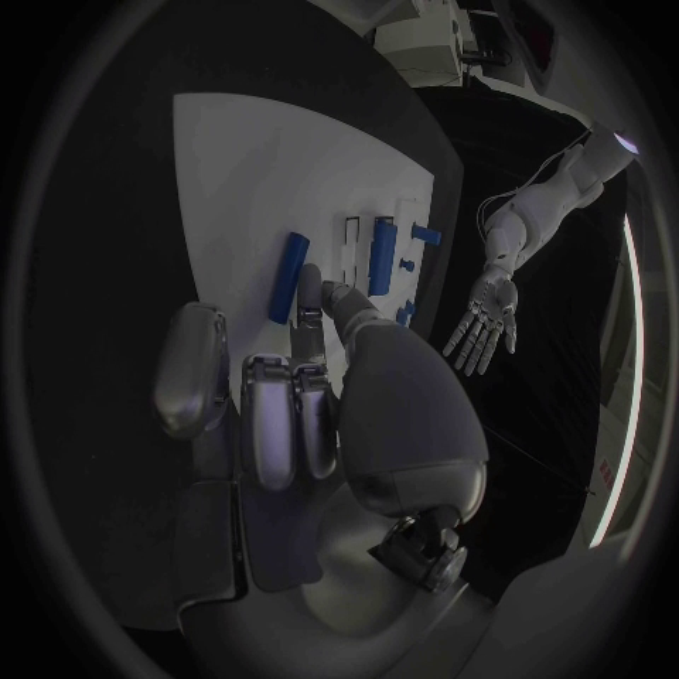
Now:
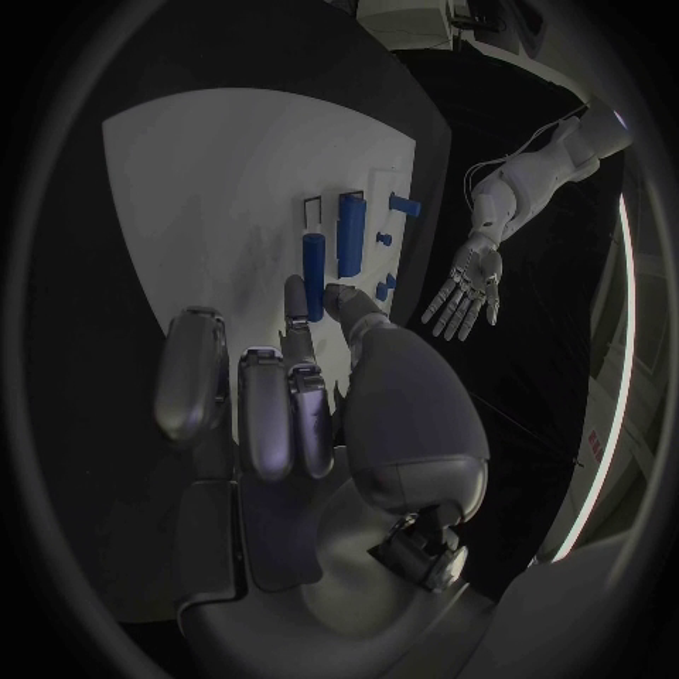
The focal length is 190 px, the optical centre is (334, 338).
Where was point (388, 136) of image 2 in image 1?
[411, 168]
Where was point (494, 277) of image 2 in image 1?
[510, 307]
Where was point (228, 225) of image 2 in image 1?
[277, 229]
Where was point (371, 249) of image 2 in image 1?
[395, 274]
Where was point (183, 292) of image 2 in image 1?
[228, 284]
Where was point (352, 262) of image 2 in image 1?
[382, 282]
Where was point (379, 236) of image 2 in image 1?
[402, 262]
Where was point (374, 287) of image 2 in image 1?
[395, 312]
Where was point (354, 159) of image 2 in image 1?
[384, 187]
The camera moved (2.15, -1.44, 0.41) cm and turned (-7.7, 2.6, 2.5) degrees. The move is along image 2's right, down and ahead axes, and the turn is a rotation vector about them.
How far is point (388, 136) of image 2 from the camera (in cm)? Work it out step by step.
Same point in image 1: (411, 168)
Lens distortion: too large to triangulate
Depth by eye ~ 19.1 cm
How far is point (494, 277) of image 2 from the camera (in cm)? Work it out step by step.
Same point in image 1: (510, 307)
Lens distortion: too large to triangulate
Depth by eye ~ 26.1 cm
